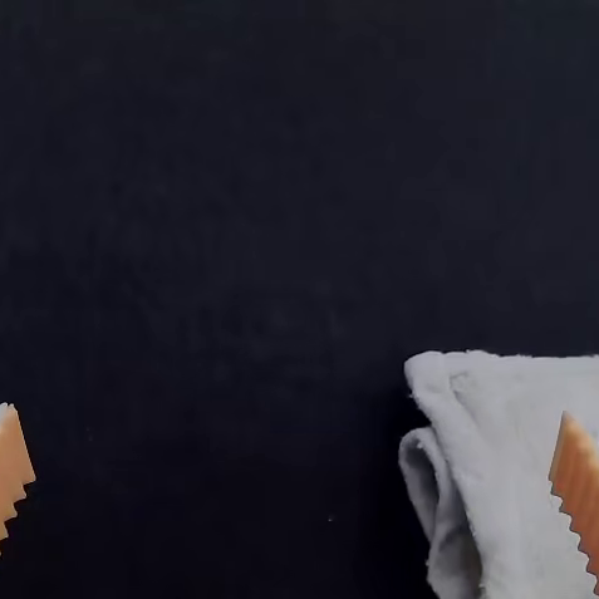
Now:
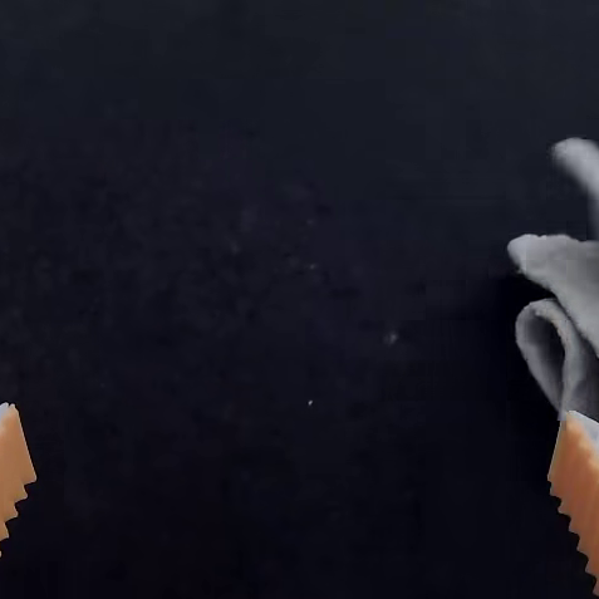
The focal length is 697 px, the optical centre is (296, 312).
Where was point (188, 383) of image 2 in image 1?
[214, 497]
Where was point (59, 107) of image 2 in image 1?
[77, 178]
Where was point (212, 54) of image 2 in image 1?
[238, 121]
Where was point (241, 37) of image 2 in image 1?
[268, 100]
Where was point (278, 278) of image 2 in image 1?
[302, 386]
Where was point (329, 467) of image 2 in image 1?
[345, 579]
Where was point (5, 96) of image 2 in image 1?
[19, 160]
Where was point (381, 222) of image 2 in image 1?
[404, 324]
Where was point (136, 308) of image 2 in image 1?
[161, 417]
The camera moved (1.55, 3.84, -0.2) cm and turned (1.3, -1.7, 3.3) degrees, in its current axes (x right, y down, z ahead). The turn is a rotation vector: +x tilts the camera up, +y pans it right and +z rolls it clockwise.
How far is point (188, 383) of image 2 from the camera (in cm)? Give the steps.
Match in image 1: (214, 497)
Lens distortion: too large to triangulate
Depth by eye ≈ 19.2 cm
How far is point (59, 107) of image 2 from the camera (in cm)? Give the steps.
Match in image 1: (77, 178)
Lens distortion: too large to triangulate
Depth by eye ≈ 23.0 cm
